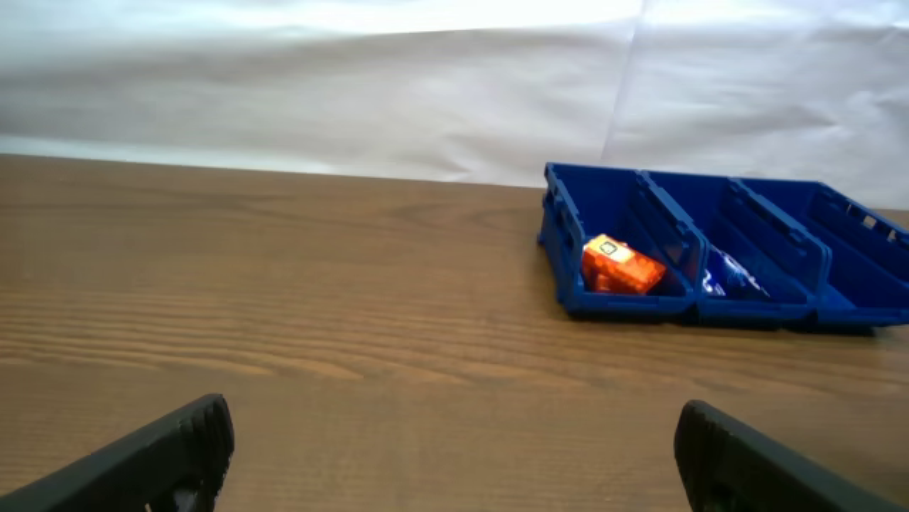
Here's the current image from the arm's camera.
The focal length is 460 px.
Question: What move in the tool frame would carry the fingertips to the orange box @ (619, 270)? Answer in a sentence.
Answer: It's 128 mm right, 107 mm down and 275 mm forward.

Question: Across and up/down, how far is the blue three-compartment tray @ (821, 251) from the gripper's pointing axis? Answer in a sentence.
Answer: Go 278 mm right and 81 mm down.

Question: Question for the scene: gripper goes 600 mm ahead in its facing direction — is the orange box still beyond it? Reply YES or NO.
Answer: NO

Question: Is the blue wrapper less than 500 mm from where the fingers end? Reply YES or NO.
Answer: YES

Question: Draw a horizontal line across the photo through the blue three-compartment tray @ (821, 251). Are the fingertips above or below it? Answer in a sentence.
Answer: The fingertips appear below the blue three-compartment tray @ (821, 251) in the photo.

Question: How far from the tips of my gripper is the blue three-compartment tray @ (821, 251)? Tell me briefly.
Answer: Around 395 mm, I'd say.

